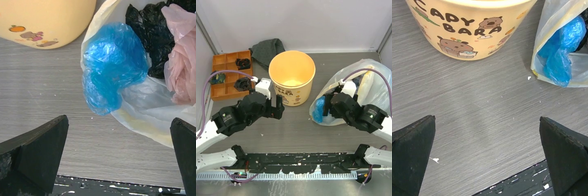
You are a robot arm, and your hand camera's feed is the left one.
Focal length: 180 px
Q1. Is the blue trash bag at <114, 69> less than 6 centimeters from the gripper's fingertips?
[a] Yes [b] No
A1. [b]

